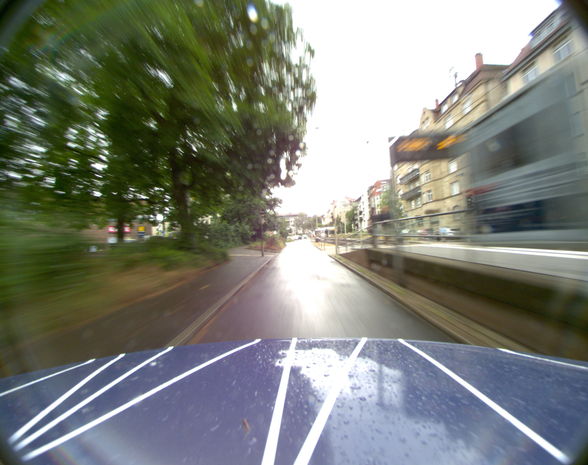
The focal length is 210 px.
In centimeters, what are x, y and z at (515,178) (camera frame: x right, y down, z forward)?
(264, -67, 247)

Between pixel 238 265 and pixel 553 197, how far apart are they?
35.2 feet

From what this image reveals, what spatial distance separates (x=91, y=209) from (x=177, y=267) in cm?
1668

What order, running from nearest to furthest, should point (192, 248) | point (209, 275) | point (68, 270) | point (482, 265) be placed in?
point (482, 265), point (68, 270), point (209, 275), point (192, 248)

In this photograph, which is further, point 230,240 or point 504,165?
point 230,240

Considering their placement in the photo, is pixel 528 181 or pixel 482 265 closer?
pixel 528 181

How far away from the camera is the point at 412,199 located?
41430 millimetres

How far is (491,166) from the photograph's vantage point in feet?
9.01

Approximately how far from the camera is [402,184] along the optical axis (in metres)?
44.9

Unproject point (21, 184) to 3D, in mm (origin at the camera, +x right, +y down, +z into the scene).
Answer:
(-15656, -2842, 11815)

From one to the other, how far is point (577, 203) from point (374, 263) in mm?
5339

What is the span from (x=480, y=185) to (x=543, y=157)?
0.81 m

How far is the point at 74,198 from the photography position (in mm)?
16105

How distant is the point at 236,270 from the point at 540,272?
9.26 meters

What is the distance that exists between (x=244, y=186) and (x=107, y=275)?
468 cm

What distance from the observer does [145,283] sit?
5.86 m

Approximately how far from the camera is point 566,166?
6.55 feet

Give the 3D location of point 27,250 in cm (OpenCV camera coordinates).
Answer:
(-435, 26, 336)

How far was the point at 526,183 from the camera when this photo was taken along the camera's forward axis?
7.73 feet

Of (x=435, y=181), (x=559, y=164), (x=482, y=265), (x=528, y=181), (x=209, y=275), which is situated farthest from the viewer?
(x=435, y=181)

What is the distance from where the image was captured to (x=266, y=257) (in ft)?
50.4

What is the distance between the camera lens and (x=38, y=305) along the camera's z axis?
11.6 ft

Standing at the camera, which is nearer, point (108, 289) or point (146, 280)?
point (108, 289)
